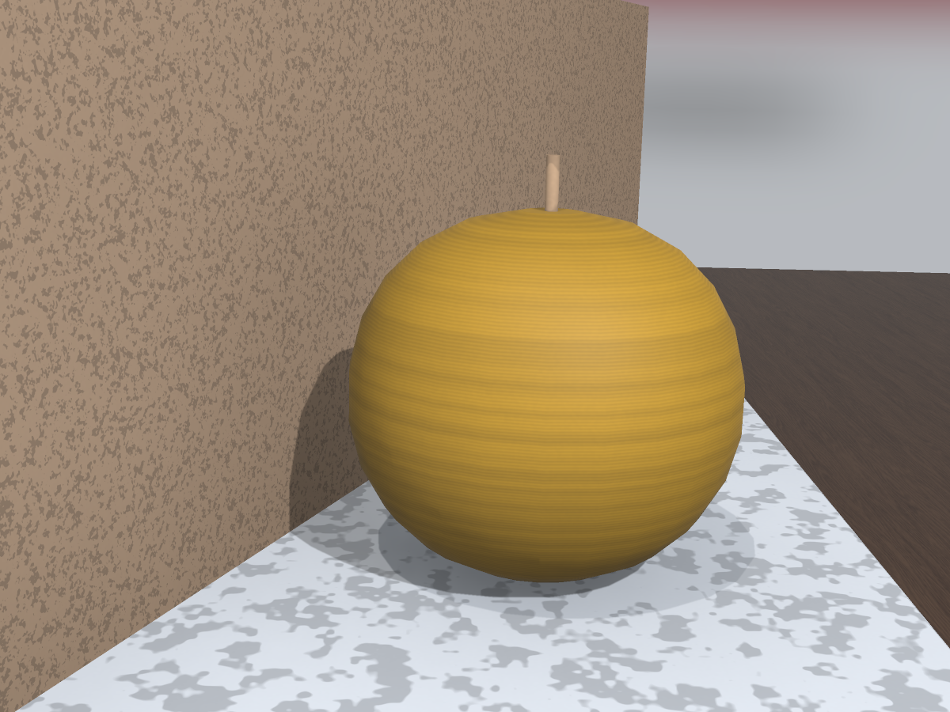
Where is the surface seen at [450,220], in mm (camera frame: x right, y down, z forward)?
(-6, -35, 323)

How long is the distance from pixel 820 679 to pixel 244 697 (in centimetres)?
9.1

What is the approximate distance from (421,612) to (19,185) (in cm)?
10.0

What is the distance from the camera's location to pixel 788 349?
3529 millimetres

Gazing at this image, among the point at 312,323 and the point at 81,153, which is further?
the point at 312,323

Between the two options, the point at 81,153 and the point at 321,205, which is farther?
the point at 321,205

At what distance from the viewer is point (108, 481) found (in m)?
0.200

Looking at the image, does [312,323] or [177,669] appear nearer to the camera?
[177,669]

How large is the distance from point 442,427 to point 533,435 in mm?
15

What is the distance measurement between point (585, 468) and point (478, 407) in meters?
0.020

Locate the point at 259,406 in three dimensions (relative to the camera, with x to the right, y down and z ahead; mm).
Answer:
(-42, 10, 241)

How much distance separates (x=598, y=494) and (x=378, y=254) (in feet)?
0.330

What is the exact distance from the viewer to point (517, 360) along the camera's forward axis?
20.2cm

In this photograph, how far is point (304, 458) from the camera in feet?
0.856

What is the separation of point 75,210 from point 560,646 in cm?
10.4

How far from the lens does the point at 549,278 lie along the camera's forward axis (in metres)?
0.207

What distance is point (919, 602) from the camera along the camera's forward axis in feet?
6.006

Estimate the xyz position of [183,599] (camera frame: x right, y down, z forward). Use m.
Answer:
(-0.052, 0.043, 0.223)

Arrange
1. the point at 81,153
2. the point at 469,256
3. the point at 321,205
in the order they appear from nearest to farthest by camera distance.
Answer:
the point at 81,153 → the point at 469,256 → the point at 321,205

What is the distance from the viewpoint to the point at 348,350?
0.275 meters

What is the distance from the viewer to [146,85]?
198 millimetres

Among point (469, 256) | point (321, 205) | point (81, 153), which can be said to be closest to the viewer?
point (81, 153)

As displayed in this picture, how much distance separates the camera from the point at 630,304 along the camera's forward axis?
20.7cm
